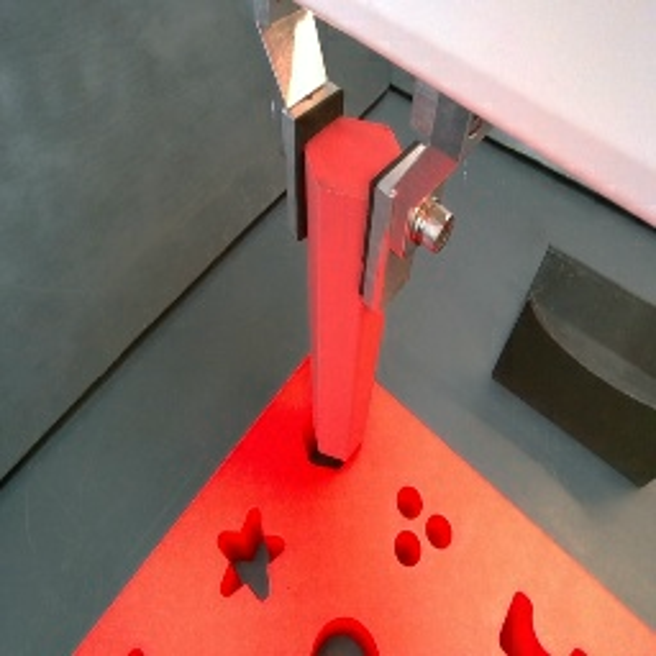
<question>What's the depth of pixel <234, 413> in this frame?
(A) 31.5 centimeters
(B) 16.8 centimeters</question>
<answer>A</answer>
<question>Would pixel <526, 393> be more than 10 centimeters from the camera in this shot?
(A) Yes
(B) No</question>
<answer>A</answer>
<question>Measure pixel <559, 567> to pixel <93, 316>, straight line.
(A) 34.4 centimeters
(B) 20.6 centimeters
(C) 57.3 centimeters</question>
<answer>A</answer>
